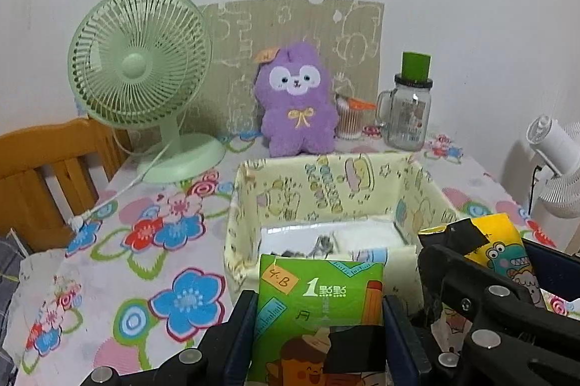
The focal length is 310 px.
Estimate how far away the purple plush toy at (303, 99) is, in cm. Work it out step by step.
Actual size ≈ 12.1 cm
Edge pixels: (262, 106), (330, 95)
Size in pixels = √((330 − 262)² + (106 − 95)²) = 69 px
Depth = focal length × actual size / size in pixels = 310 × 12.1 / 69 = 54.4 cm
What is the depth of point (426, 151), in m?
0.570
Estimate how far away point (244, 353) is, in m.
0.088
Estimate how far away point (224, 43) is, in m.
0.512
